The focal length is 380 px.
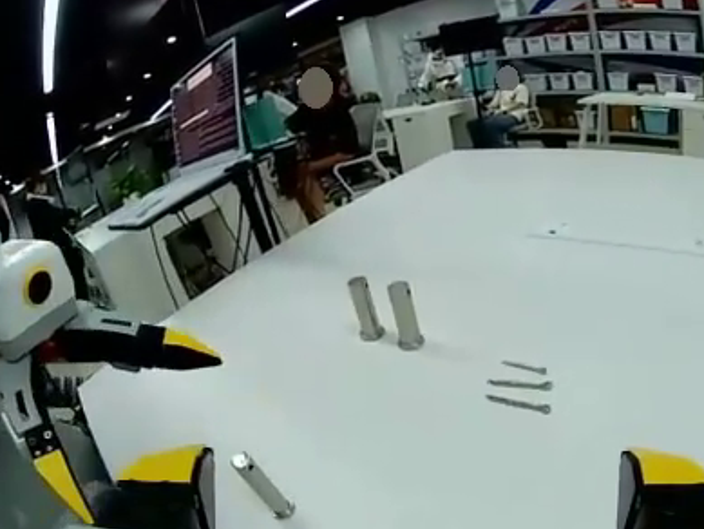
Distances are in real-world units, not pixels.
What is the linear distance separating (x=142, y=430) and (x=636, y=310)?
0.524 metres

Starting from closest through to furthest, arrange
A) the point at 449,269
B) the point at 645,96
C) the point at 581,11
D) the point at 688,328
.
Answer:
1. the point at 688,328
2. the point at 449,269
3. the point at 645,96
4. the point at 581,11

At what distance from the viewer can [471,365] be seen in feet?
1.022

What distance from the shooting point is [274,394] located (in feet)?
1.141

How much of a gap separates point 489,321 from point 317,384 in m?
0.177

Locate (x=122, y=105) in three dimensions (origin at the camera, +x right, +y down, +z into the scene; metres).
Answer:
(-3.506, -2.384, 4.671)

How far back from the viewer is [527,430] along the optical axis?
23.2 centimetres

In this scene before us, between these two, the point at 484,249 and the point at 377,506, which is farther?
the point at 484,249

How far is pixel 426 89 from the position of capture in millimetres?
4278

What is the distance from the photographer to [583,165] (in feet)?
2.453

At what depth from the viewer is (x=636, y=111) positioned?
3.451 metres

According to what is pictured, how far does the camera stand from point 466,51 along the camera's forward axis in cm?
327.4

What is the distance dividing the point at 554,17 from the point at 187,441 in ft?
18.370

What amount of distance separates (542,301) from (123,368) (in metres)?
0.394

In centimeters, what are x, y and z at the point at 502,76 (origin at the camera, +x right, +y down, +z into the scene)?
(170.3, -225.2, 391.6)

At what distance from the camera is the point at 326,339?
0.408 metres

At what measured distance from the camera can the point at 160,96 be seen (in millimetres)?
4888

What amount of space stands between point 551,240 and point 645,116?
4.658 meters

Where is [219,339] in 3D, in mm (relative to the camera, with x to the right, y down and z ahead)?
(-173, 94, 471)

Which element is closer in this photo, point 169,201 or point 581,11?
point 169,201

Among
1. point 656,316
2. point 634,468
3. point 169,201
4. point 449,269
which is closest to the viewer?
point 634,468

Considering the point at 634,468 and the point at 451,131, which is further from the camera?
the point at 451,131

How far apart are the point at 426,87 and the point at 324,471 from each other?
185.69 inches
